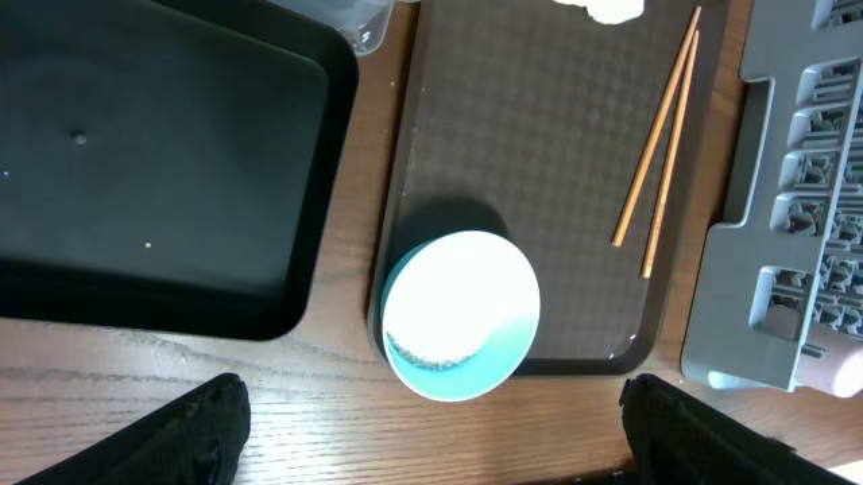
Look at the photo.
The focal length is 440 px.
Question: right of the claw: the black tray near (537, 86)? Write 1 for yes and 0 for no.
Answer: 1

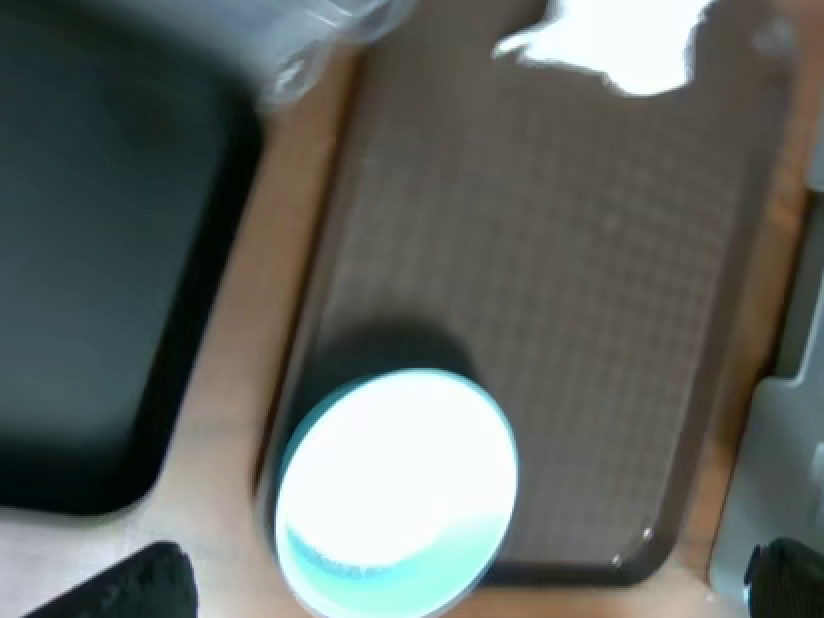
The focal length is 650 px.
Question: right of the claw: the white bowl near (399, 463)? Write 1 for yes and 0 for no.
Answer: 0

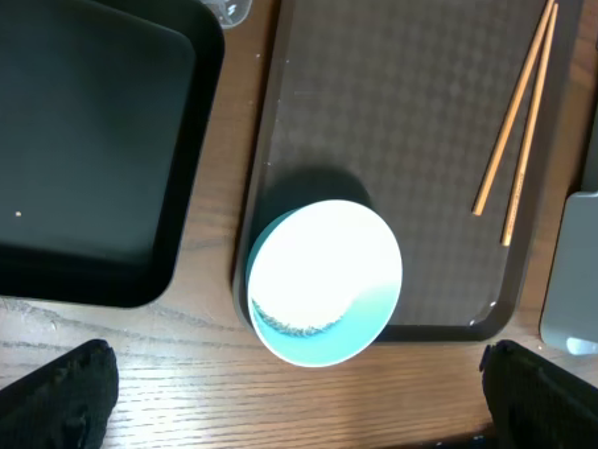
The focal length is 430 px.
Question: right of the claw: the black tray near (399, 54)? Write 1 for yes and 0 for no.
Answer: 1

